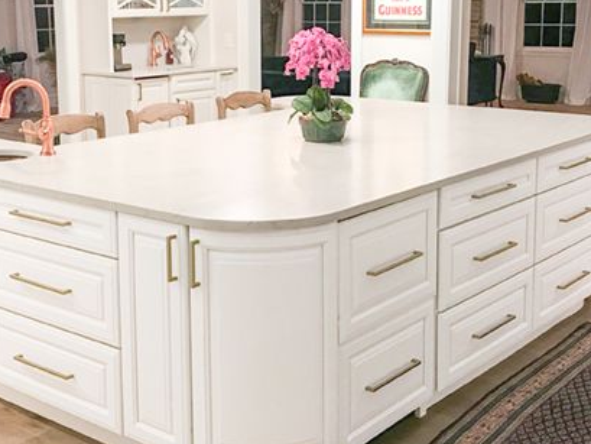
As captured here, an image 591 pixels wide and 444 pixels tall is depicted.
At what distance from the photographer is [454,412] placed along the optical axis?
3.34m

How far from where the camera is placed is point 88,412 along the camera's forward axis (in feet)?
9.76

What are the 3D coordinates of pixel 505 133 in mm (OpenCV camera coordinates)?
(881, -373, 3895)

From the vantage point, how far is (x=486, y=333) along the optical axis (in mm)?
3444

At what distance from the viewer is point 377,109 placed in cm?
468

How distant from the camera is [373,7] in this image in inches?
261

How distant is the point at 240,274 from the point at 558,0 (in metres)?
9.84

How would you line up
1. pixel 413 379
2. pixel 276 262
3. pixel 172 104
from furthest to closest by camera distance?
pixel 172 104, pixel 413 379, pixel 276 262

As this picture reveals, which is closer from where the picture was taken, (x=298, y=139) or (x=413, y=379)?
(x=413, y=379)

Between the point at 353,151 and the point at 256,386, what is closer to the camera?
the point at 256,386

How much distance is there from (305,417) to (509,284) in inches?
47.4

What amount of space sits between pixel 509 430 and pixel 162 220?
143 cm

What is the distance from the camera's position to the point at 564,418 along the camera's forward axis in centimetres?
329

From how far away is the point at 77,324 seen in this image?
115 inches

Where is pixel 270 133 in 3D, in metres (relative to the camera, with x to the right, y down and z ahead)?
(-0.11, -0.38, 3.96)

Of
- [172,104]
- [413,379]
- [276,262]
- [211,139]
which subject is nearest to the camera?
[276,262]

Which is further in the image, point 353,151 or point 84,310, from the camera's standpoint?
point 353,151

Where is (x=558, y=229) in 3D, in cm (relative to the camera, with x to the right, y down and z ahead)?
(109, 3, 387)

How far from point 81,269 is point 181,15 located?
18.2 feet

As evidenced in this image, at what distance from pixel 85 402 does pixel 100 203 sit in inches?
27.1

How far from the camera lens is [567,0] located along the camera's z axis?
37.0 ft

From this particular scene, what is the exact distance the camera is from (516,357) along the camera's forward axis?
383 centimetres

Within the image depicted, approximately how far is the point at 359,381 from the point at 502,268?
93 centimetres
